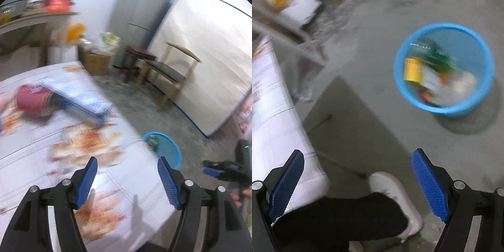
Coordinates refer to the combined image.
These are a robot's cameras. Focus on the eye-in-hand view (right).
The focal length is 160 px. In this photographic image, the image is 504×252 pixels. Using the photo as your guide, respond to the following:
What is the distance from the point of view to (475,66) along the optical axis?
413 millimetres

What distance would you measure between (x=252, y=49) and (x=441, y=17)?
4.697ft

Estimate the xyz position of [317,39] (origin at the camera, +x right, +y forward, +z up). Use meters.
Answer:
(-0.456, 1.081, 0.667)

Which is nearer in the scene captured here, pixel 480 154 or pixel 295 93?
pixel 480 154

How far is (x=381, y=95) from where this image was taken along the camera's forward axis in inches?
26.67

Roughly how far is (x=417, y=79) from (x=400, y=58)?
7.5cm

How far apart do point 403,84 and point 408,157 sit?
0.924 feet

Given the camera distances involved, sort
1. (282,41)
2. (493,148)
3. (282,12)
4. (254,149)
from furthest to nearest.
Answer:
(282,12)
(282,41)
(493,148)
(254,149)

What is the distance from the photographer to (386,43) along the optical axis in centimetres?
71.5

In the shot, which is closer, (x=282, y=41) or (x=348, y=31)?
(x=282, y=41)

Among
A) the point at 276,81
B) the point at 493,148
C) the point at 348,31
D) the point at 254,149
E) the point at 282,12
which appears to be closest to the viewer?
the point at 254,149

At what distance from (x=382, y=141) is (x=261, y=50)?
0.56 meters

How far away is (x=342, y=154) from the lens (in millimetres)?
726

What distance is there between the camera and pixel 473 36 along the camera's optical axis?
31.7 centimetres

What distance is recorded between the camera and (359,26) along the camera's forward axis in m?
0.85

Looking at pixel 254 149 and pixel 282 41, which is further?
pixel 282 41

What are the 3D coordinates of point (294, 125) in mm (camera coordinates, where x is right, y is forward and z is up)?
(-121, 216, -1)

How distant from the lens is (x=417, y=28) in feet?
2.08

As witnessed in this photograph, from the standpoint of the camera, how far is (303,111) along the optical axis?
965 mm

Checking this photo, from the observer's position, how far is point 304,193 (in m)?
0.17

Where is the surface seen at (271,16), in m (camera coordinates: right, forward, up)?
(-0.810, 0.856, 0.843)

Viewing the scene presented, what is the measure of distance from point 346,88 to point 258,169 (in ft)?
2.15

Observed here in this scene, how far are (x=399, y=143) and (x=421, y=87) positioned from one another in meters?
0.24
